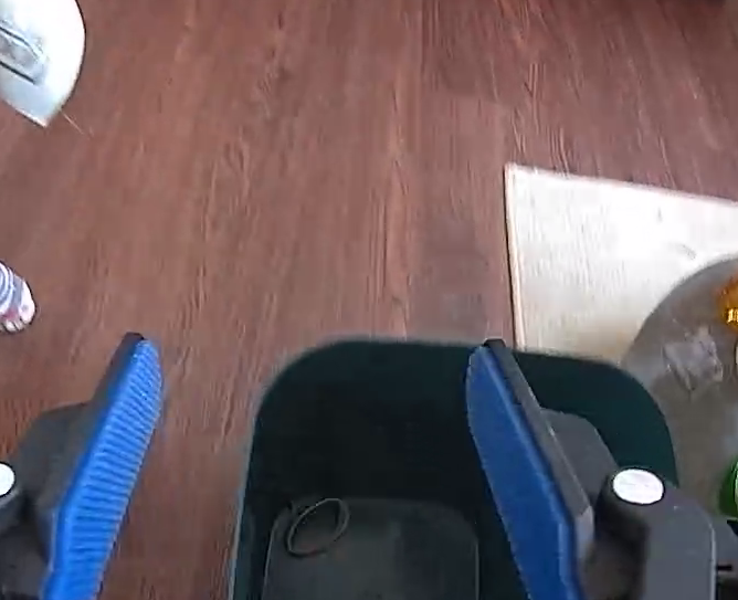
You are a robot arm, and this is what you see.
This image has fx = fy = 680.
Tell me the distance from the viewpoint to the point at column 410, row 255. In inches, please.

It's roughly 27.7 inches from the lens.

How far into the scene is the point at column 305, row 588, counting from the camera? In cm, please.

I'd estimate 52.4 centimeters.

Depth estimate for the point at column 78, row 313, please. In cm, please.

61.1 centimeters from the camera.

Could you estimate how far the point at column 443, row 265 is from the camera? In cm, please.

Close to 70.3 centimeters.

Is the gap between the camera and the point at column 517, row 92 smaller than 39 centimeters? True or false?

false

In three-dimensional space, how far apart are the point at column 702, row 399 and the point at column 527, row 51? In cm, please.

Somewhere around 58.4 centimeters.

